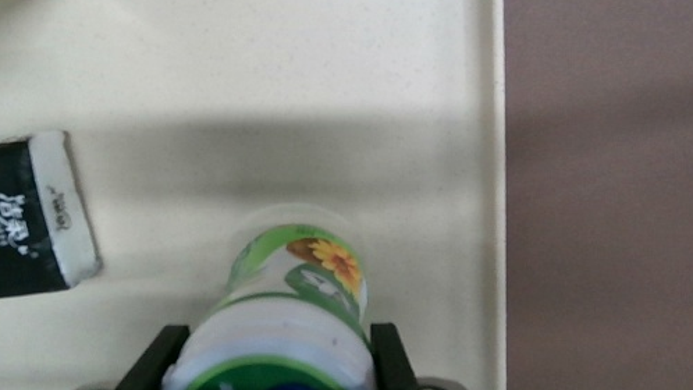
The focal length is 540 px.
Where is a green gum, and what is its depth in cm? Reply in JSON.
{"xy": [283, 354], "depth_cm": 11.4}
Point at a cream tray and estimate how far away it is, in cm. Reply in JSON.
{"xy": [324, 34], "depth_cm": 18.1}
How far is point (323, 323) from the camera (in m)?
0.123
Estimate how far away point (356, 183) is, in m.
0.192
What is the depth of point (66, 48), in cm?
18.8
